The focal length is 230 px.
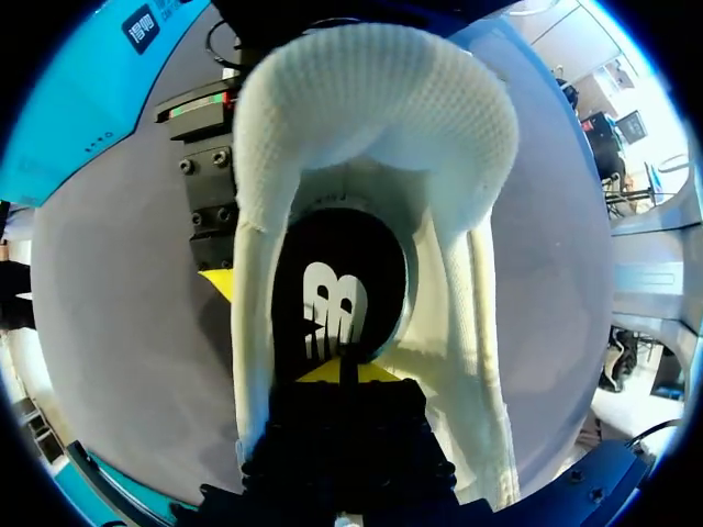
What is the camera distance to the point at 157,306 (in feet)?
0.394

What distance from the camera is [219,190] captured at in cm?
6.8

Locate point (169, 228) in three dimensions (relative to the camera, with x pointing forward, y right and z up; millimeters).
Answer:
(122, -123, 27)

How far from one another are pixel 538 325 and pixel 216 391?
0.898 feet

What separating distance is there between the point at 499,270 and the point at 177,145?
0.265m

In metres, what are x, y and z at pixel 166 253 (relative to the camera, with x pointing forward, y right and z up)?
(0.122, -0.124, 0.011)

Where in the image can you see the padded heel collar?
(374, 99)

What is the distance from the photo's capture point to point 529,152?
16.2cm

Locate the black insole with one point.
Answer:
(331,298)

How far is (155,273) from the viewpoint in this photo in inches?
4.73

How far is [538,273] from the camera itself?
0.525 feet

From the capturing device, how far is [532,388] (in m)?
0.161

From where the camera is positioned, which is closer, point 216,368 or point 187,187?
point 187,187

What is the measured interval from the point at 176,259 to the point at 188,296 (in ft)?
0.087

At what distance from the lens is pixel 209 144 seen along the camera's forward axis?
0.061 m

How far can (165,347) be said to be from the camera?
4.74 inches

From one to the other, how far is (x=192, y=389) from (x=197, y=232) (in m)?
0.125

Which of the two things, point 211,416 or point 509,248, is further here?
point 509,248

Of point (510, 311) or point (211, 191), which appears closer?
point (211, 191)
